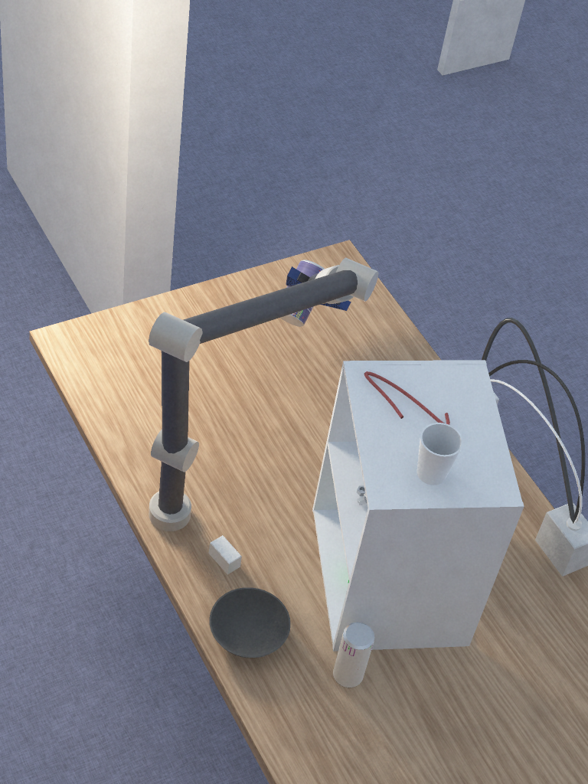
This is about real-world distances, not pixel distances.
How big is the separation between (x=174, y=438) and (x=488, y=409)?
1.749 feet

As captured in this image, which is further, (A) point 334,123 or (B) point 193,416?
(A) point 334,123

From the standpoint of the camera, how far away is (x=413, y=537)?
2.261 meters

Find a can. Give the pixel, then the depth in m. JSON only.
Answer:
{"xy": [353, 654], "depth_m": 2.375}

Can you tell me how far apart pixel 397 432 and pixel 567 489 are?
49.5cm

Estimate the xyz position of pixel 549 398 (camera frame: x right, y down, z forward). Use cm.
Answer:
(47.8, 1.2, 267.5)

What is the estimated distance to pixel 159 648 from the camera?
11.099ft

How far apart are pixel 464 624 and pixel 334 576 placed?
0.258m

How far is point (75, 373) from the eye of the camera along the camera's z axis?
285.9 cm

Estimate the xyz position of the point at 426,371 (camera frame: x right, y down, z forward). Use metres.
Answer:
(0.223, -0.034, 2.397)

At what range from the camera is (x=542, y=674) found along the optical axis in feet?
8.269

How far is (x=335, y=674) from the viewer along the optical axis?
2.451 metres

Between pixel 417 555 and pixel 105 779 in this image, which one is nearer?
pixel 417 555

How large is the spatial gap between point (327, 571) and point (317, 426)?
13.86 inches

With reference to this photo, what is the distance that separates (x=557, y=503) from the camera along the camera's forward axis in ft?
12.498

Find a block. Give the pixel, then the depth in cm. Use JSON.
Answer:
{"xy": [225, 554], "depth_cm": 256.8}

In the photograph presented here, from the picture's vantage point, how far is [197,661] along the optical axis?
11.061 feet

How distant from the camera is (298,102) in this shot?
482.4cm

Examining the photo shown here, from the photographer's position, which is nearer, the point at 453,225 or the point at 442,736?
the point at 442,736
